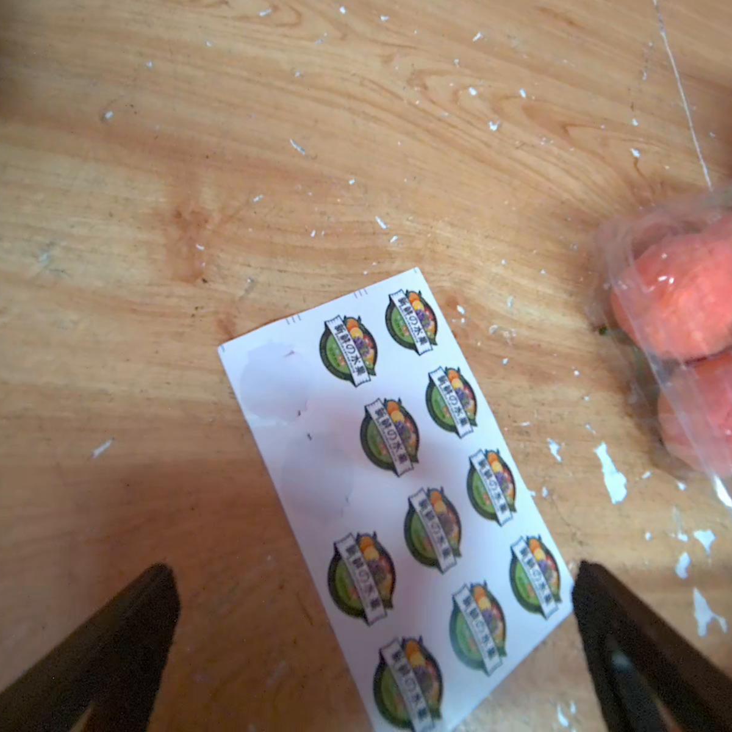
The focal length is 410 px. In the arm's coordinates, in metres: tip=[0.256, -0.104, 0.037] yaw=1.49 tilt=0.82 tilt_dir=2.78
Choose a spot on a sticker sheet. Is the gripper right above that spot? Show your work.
Sticker sheet: at (316, 444)
Going straight down, the gripper lands at: (346, 568)
Error right in the picture ≈ -0.010 m
Error up in the picture ≈ 0.032 m
Picture right, in the arm's axes = (cos(yaw), sin(yaw)) = (cos(1.49), sin(1.49)) = (0.081, 0.997)
Picture up, in the arm's axes = (-sin(yaw), cos(yaw)) = (-0.997, 0.081)
Move = error right * picture right + error up * picture up = -0.010 * (0.081, 0.997) + 0.032 * (-0.997, 0.081) = (-0.033, -0.007) m
New position = tip + move = (0.256, -0.104) + (-0.033, -0.007) = (0.223, -0.111) m
Length of the move = sqrt((-0.033)^2 + (-0.007)^2) = 0.034 m
Lined up (within 0.02 m)? 0.034 >= 0.02, so no
